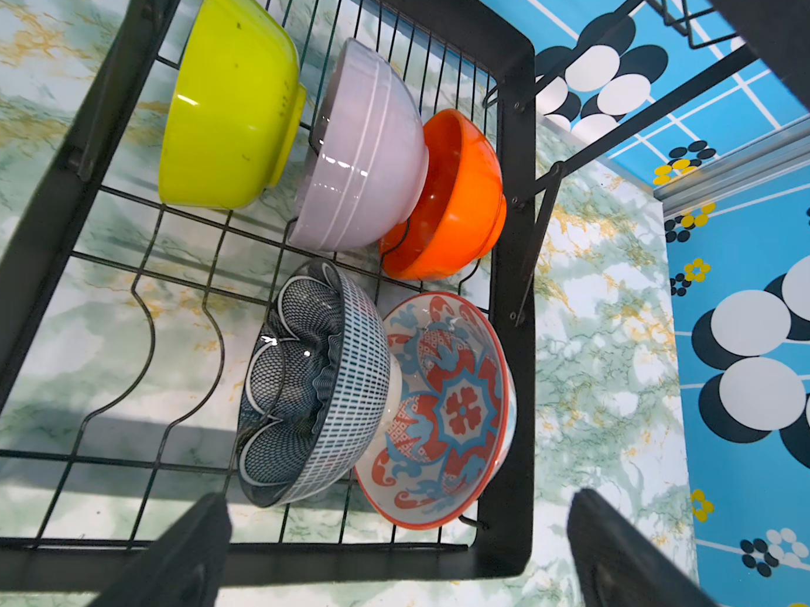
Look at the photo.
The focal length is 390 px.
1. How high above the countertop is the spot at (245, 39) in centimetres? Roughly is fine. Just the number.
12
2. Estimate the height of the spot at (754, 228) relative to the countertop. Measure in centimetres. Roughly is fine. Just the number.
8
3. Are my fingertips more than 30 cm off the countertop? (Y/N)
N
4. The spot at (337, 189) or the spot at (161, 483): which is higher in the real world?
spot at (337, 189)
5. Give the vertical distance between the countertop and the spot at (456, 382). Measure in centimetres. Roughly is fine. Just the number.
5
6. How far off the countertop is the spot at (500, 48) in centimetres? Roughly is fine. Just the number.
5
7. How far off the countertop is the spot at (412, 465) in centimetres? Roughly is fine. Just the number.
4
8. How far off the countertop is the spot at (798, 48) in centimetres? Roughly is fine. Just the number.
24
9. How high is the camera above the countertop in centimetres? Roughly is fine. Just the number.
27
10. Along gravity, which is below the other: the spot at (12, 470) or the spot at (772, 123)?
spot at (12, 470)
